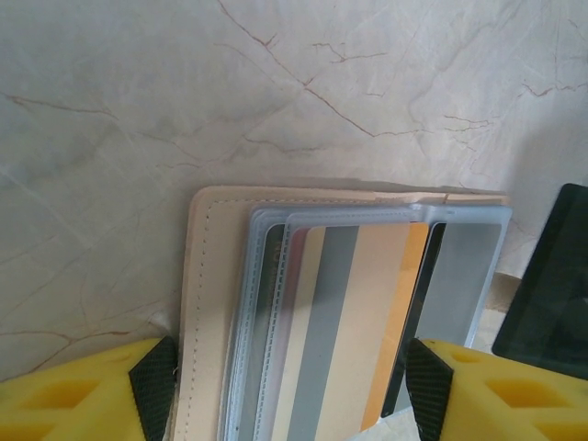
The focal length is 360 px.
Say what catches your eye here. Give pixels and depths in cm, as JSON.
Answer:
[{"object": "striped card", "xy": [349, 321], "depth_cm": 12.0}]

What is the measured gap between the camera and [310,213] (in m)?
0.10

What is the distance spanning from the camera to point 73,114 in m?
0.07

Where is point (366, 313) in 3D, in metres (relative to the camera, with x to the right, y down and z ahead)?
(0.027, 0.032, 0.124)

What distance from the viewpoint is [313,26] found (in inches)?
3.53

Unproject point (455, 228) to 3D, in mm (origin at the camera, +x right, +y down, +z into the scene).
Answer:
(67, 3, 145)

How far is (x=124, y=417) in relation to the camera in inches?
2.57

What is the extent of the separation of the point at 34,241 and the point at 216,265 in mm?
40

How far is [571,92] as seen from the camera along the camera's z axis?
181 millimetres

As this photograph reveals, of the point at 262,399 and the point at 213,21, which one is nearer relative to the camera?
the point at 213,21

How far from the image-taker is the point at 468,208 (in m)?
0.15

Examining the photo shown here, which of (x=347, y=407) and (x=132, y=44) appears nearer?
(x=132, y=44)

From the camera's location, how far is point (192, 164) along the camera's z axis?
0.272 ft

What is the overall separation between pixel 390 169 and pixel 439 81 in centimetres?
3.5

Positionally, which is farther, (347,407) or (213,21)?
(347,407)

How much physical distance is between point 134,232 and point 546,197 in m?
0.22

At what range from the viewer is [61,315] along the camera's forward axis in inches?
3.00
